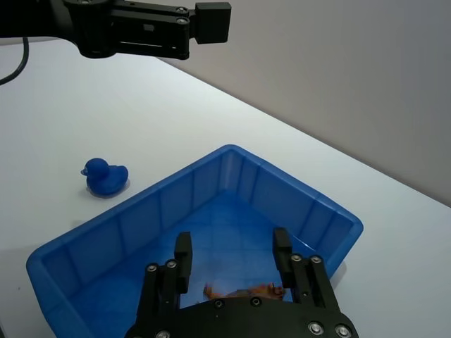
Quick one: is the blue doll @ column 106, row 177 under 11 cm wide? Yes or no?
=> yes
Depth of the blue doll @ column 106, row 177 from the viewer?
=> approx. 0.343 m
